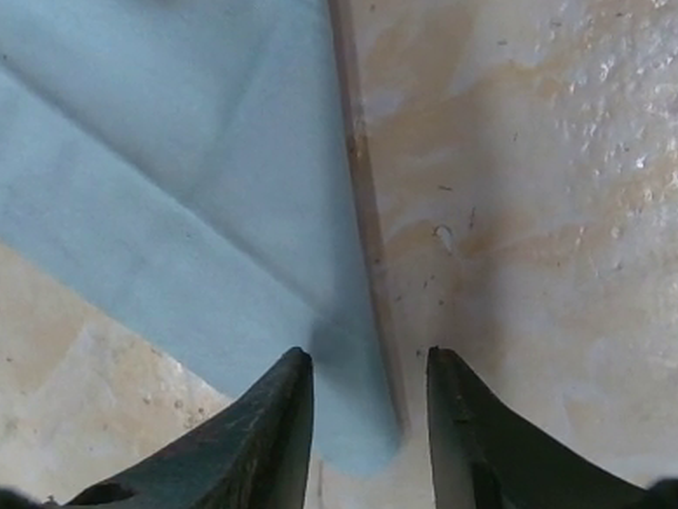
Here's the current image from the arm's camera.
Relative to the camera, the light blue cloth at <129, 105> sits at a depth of 14.9cm.
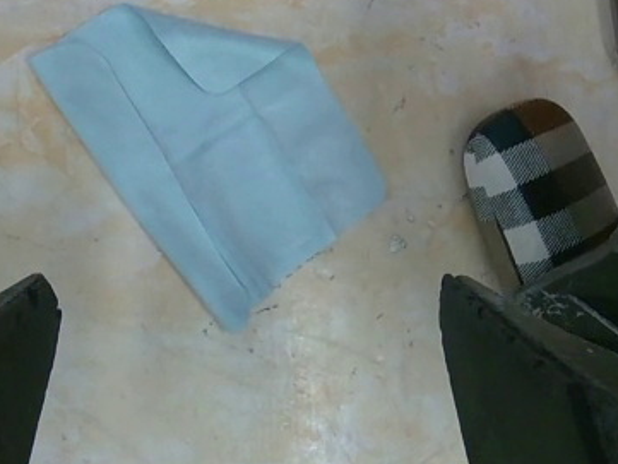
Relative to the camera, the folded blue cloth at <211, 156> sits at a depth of 28.2cm.
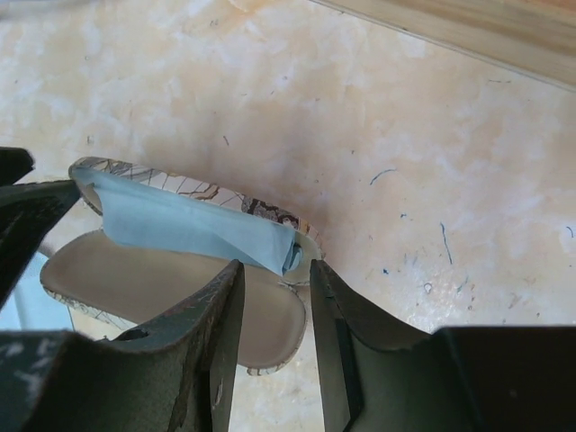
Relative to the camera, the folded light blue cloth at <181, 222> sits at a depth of 22.3cm.
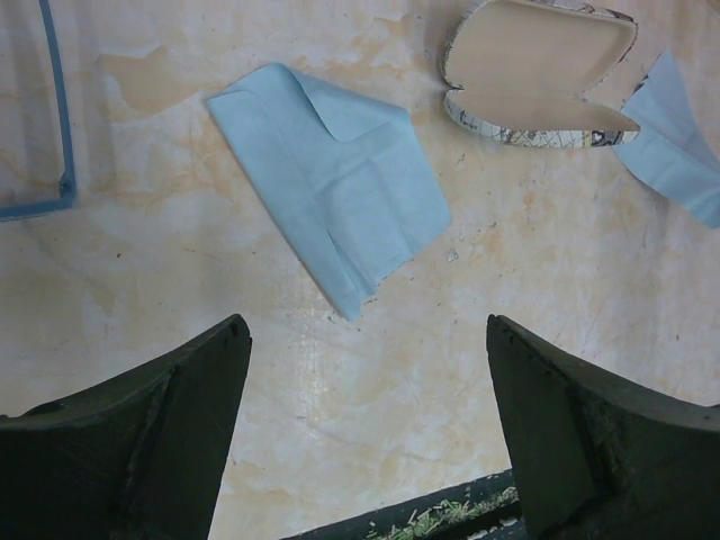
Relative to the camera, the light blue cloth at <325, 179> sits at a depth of 24.7cm.
